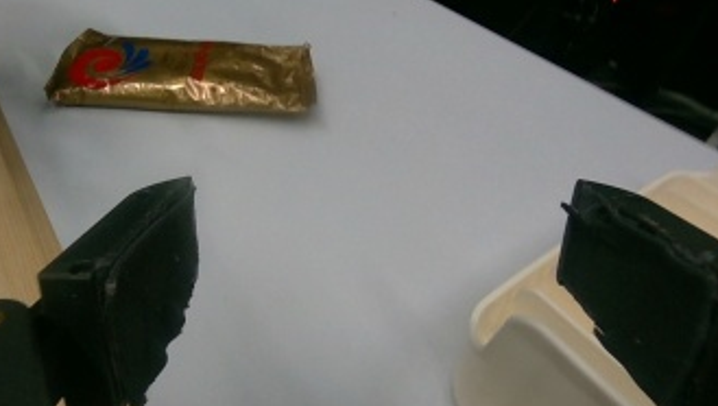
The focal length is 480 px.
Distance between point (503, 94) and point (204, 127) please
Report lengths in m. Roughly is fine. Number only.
0.28
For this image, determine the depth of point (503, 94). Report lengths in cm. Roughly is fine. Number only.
46
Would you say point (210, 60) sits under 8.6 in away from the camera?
no
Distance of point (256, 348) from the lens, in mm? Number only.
226
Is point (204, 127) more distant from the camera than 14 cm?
yes
